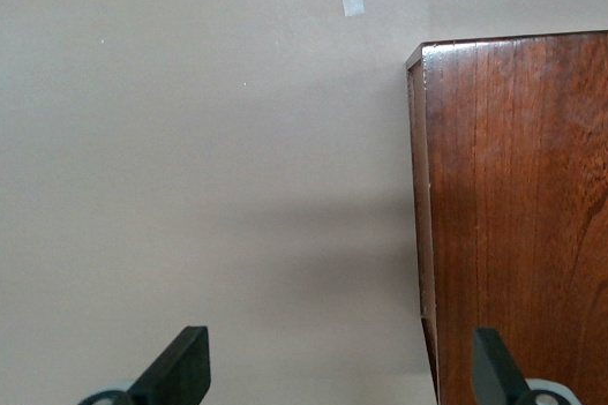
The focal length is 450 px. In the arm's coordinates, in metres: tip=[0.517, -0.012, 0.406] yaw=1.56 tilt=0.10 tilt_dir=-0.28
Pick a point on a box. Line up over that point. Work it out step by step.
Box: at (578, 222)
Going straight down, the gripper lands at: (369, 158)
Error right in the image: about 0.177 m
Error up in the image: about -0.023 m
Image right, in the arm's axes = (cos(yaw), sin(yaw)) = (cos(1.56), sin(1.56)) = (0.011, 1.000)
Image up, in the arm's axes = (-sin(yaw), cos(yaw)) = (-1.000, 0.011)
Move = error right * image right + error up * image up = 0.177 * (0.011, 1.000) + (-0.023) * (-1.000, 0.011) = (0.025, 0.177) m
New position = tip + move = (0.517, -0.012) + (0.025, 0.177) = (0.542, 0.165) m
Distance to move = sqrt(0.025^2 + 0.177^2) = 0.179 m
Lined up before moving (within 0.02 m)? 0.179 >= 0.02, so no
